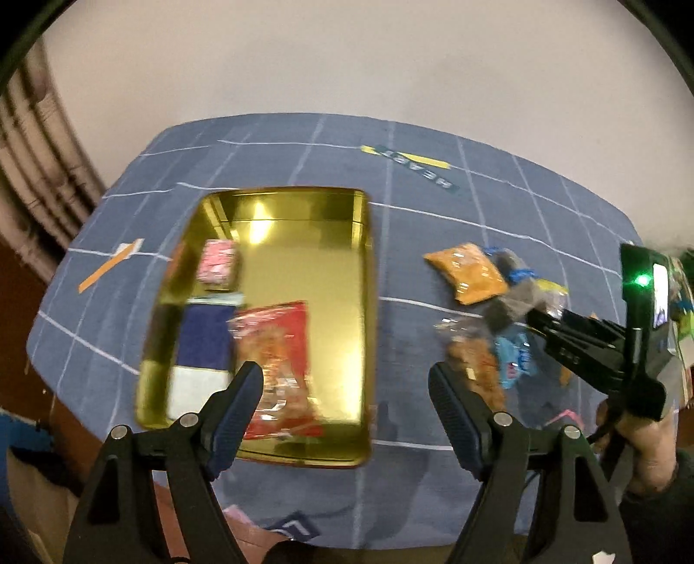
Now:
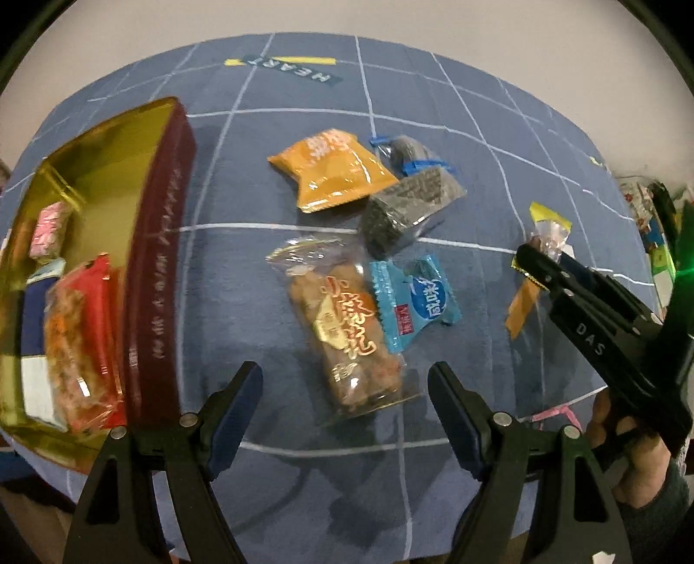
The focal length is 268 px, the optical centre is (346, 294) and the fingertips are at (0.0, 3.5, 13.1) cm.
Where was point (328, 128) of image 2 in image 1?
[465, 241]
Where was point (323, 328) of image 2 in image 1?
[471, 373]
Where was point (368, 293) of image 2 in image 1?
[493, 354]
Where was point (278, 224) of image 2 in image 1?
[436, 306]
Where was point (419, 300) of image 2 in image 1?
[517, 359]
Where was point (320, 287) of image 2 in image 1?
[469, 349]
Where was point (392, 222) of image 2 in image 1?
[509, 315]
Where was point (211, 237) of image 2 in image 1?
[392, 307]
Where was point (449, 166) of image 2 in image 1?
[534, 274]
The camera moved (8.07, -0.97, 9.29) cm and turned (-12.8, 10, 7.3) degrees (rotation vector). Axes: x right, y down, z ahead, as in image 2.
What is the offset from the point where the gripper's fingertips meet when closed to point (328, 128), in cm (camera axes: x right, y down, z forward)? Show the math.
In image 1: (465, 241)
Lens distortion: too large to triangulate
Depth by eye: about 18.8 cm
Right of the camera: about -1.4 cm
Down from the camera: about -13.6 cm
From the fingertips = (right, down, depth) - fingertips = (-1.4, -13.6, 18.8) - (0.0, 3.5, 13.1) = (-1.4, -17.1, 5.7) cm
Would the fingertips close on that exact spot? no
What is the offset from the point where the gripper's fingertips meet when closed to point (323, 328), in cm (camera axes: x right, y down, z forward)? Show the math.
In image 1: (471, 373)
Lens distortion: too large to triangulate
Depth by eye: about 12.3 cm
Right of the camera = (x - centre x) * depth / focal length = (323 - 346) * 12.3 / 268 = -1.1 cm
Down from the camera = (y - centre y) * depth / focal length = (328 - 294) * 12.3 / 268 = 1.6 cm
From the fingertips = (right, down, depth) - fingertips = (-1.1, 1.6, 12.3) - (0.0, 3.5, 13.1) = (-1.1, -1.9, -0.8) cm
Would the fingertips close on that exact spot? no
